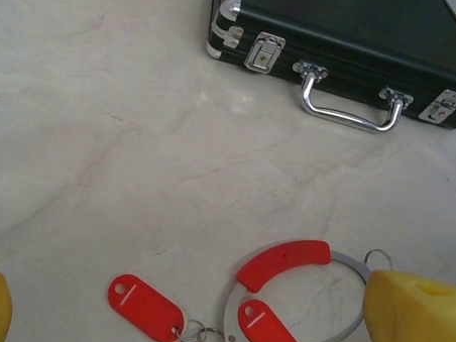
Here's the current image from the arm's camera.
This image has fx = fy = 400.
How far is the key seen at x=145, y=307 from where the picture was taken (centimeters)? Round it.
23 centimeters.
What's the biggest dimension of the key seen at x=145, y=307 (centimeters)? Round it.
5 centimeters.
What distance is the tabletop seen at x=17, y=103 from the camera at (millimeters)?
300 millimeters.
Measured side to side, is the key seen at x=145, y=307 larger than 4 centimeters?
No.
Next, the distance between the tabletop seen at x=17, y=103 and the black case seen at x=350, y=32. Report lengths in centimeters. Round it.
30 centimeters.
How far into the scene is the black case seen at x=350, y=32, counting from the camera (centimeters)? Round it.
37 centimeters.
